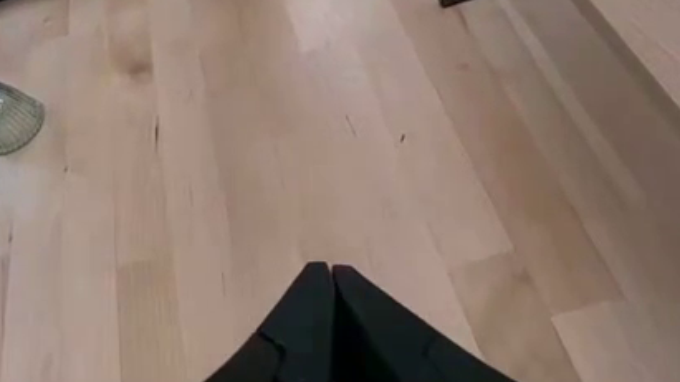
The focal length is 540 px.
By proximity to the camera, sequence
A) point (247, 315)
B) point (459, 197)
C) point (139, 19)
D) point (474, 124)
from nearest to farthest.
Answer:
point (247, 315), point (459, 197), point (474, 124), point (139, 19)

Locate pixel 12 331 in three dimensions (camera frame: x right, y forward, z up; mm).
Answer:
(-251, 381, -108)

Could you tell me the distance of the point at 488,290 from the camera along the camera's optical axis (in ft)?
1.17

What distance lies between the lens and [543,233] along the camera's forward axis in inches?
14.66

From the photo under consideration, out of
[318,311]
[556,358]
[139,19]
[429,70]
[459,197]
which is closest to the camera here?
[318,311]

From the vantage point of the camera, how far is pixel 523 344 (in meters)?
0.34

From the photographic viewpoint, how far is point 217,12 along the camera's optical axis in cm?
54.0

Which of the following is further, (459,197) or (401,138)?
(401,138)

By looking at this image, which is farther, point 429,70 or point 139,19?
point 139,19

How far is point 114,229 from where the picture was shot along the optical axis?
0.42m

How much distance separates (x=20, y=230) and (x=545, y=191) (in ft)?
1.37

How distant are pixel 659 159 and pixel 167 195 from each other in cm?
36.2

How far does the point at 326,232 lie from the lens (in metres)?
0.39

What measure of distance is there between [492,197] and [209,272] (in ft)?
0.69

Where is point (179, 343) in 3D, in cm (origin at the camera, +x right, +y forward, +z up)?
(-11.2, 36.1, -10.6)

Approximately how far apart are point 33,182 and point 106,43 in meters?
0.17

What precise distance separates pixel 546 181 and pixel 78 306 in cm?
35.5

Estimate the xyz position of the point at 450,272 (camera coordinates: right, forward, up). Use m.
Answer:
(0.073, 0.366, -0.054)

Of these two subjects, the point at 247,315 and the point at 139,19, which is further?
the point at 139,19

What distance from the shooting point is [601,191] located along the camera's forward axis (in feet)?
1.26

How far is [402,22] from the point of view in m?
0.49

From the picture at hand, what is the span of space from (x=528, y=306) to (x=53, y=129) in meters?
0.44

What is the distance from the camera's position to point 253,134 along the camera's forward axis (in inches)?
17.71
